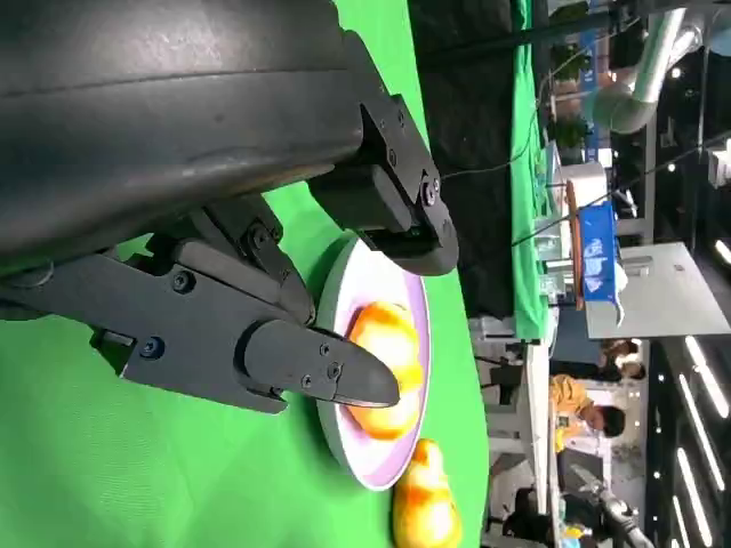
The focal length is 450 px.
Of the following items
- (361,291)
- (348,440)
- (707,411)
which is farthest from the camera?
(707,411)

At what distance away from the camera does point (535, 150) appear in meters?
1.05

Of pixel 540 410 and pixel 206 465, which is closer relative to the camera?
pixel 206 465

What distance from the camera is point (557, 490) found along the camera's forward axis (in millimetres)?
2478

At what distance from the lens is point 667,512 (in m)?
4.72

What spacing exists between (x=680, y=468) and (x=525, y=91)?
5342 mm

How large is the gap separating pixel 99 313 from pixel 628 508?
2567 millimetres

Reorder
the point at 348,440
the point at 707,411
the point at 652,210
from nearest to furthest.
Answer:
the point at 348,440 → the point at 707,411 → the point at 652,210

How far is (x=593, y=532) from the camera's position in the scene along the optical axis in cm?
257.5

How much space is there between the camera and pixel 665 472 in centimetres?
475.8

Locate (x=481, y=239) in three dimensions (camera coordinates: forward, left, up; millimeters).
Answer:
(1017, -247, 83)

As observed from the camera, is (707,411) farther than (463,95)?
Yes

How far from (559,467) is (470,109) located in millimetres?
2278

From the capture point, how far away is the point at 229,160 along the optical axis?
69 mm

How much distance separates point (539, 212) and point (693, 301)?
0.61 meters

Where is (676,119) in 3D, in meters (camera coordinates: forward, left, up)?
(5.017, -3.439, 1.775)

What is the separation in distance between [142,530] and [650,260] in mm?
1689

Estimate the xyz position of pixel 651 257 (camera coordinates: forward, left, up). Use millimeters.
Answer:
(1522, -954, 63)

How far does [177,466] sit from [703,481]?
19.538ft

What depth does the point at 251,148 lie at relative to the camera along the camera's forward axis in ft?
0.24

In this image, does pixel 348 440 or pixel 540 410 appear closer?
pixel 348 440

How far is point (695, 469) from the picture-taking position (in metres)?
4.60

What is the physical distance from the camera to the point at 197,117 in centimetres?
6.5
